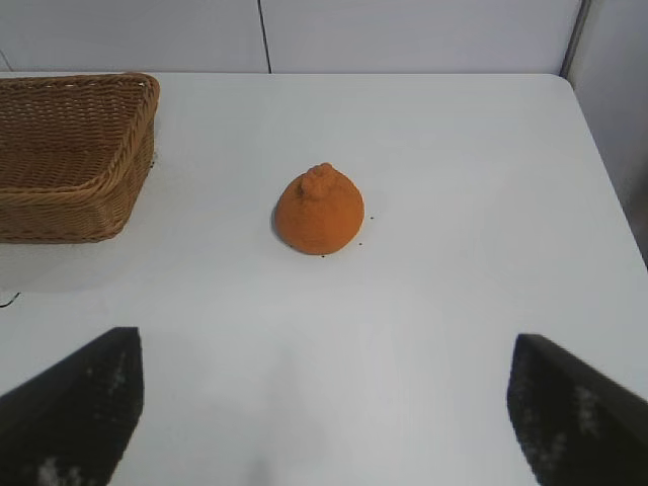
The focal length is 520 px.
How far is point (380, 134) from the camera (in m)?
0.602
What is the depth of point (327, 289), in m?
0.445
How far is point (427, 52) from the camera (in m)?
0.674
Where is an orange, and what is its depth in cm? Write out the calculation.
Position in the image: (320, 212)
Edges: (288, 245), (351, 181)
Size in the image = sqrt((351 - 288)**2 + (245 - 181)**2) = 90 px
Physical size ~ 8.3 cm
Depth = focal length * physical size / size in the image = 520 * 8.3 / 90 = 48.0 cm
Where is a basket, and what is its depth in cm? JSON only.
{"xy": [71, 152], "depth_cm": 58.2}
